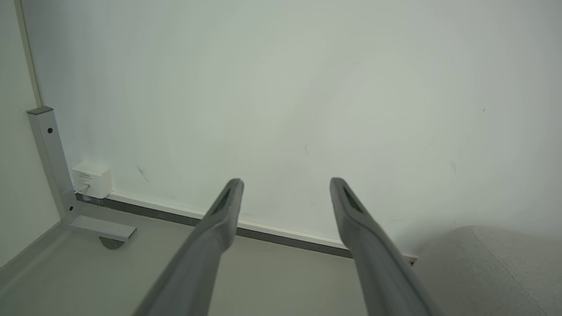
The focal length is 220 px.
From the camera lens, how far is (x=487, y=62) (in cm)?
47.0

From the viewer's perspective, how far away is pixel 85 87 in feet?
1.756

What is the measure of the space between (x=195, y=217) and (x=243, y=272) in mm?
239

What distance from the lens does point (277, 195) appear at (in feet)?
2.204

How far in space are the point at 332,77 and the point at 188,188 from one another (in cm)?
52.6

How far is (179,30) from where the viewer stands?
47.1cm

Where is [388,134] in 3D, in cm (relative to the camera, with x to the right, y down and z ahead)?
(28.4, -8.9, 56.2)

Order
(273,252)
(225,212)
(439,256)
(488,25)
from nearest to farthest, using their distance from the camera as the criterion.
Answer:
(225,212)
(488,25)
(439,256)
(273,252)

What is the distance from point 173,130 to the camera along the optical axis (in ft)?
1.910

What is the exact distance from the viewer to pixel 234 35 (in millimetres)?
472

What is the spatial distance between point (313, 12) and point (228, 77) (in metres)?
0.236

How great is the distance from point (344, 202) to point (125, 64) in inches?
25.35

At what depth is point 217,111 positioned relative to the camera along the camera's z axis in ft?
1.811

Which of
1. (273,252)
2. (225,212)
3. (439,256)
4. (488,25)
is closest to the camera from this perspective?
(225,212)

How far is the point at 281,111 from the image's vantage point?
0.547 metres

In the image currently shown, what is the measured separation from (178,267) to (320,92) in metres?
0.522

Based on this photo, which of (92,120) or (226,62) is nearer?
(226,62)

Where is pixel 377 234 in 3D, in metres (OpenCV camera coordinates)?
(0.032, 0.022, 0.071)

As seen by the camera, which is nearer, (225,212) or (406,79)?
(225,212)

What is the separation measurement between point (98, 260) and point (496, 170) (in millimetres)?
1148

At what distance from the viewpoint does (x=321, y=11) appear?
44.5 cm

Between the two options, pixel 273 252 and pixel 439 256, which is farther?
pixel 273 252

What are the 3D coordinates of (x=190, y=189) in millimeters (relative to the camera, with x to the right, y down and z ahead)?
(-286, 69, 672)
